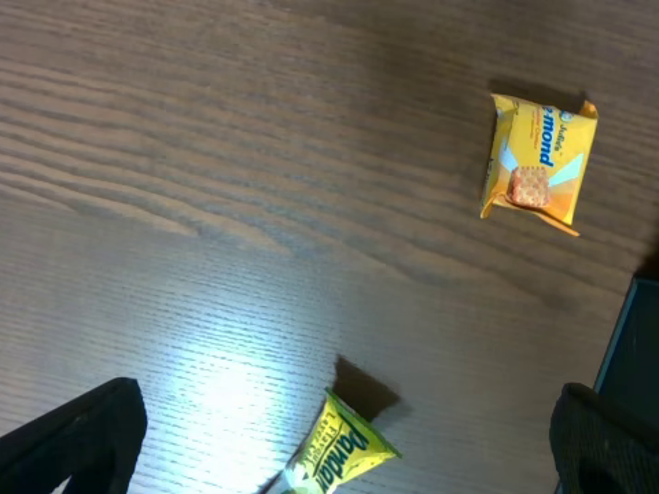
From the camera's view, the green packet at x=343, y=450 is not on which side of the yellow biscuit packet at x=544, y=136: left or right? right
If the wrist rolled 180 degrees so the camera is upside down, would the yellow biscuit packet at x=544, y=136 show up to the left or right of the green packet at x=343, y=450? left
